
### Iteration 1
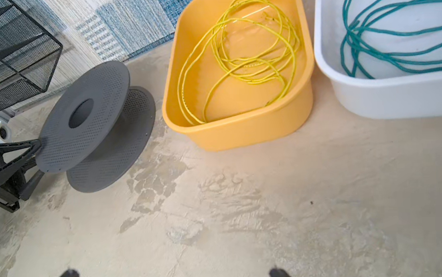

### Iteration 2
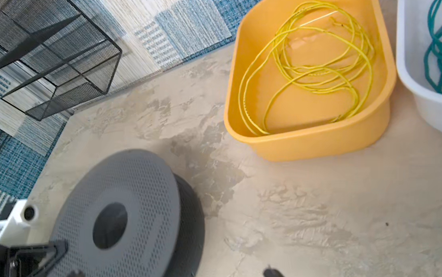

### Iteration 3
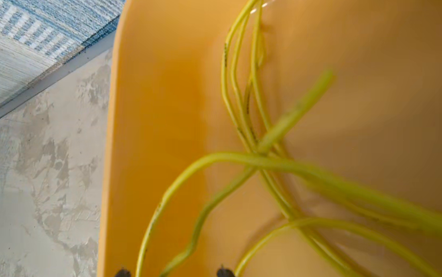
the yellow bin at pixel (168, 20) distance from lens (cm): 13.9
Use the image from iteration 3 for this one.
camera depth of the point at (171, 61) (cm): 14.6
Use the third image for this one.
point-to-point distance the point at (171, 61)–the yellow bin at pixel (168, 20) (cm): 2.0
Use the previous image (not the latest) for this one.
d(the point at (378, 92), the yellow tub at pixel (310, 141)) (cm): 10.1
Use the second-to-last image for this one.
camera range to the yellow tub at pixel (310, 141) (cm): 27.7
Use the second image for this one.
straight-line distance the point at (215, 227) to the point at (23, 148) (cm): 72.9
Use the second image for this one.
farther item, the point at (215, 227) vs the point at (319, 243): point at (215, 227)
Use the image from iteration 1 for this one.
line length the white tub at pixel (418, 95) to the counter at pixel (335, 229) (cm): 11.3
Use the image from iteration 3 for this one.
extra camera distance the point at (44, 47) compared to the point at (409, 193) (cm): 21.2
